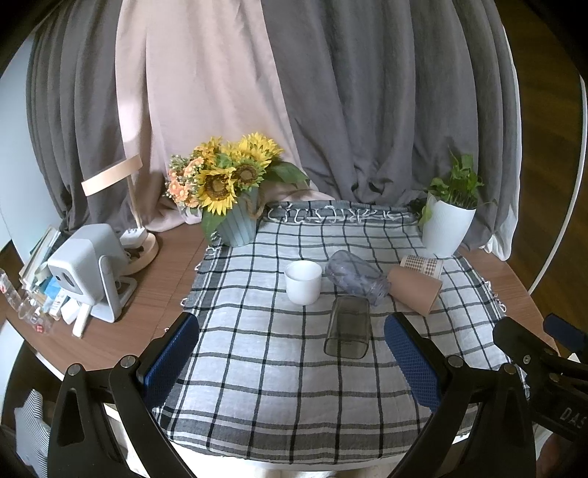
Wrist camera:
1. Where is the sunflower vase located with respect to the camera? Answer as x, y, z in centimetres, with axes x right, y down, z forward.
(-13.3, -6.8, 52.4)
